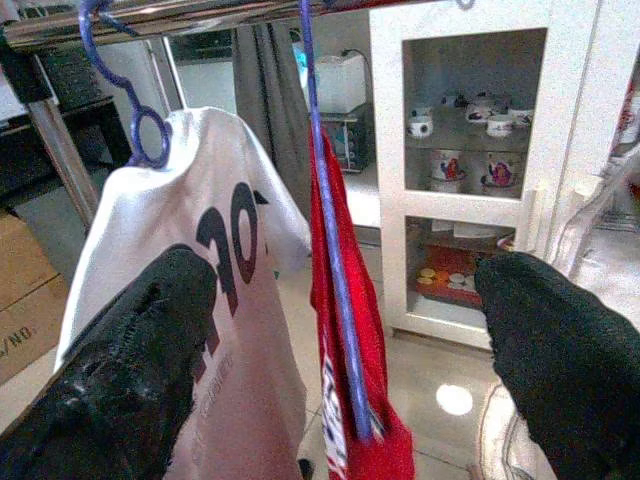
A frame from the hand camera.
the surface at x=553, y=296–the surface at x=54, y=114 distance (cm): 41
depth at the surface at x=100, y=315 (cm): 9
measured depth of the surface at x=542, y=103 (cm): 78
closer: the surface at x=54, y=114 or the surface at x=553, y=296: surface at x=553, y=296
